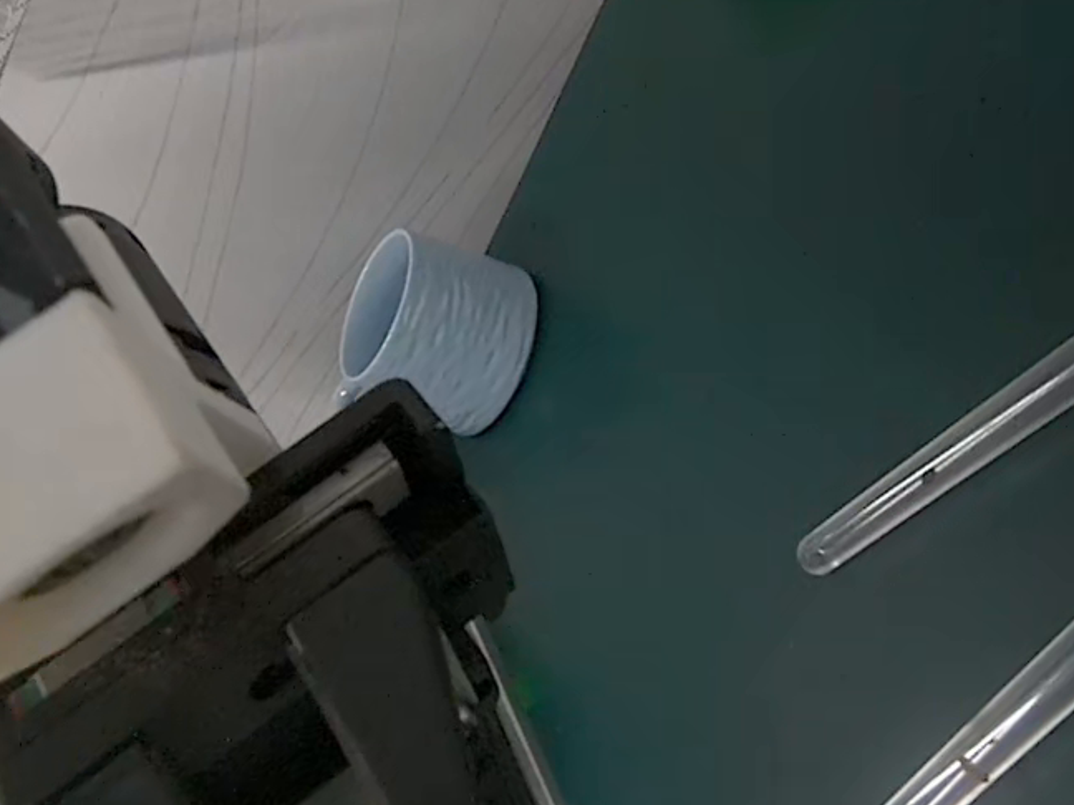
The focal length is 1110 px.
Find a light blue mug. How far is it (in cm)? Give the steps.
Position in the image: (448, 308)
Opposite edges: (347, 306), (526, 362)
Apparent size = √((526 − 347)² + (362 − 306)²) = 188 px
Actual size ≈ 10.9 cm
Distance from the camera = focal length × actual size / apparent size = 1110 × 10.9 / 188 = 64.4 cm
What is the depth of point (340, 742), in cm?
14.8
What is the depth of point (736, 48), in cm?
55.2
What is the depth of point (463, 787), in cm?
14.2
